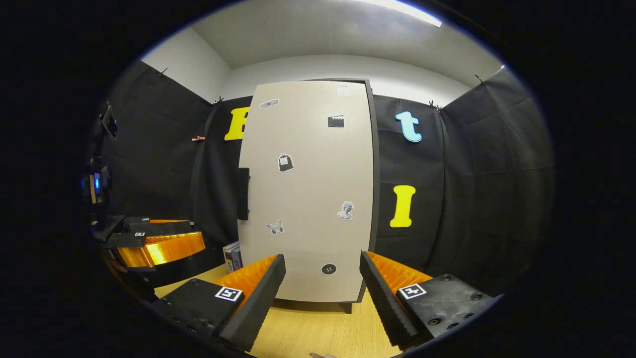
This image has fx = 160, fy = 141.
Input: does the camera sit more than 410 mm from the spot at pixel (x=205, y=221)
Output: yes
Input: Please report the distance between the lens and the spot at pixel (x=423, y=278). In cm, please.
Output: 7.4
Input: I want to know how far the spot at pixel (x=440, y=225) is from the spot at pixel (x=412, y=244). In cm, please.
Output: 26.0
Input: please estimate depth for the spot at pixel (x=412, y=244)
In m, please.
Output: 0.878
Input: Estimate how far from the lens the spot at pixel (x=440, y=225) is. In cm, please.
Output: 84.2
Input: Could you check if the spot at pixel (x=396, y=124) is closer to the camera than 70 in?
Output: yes
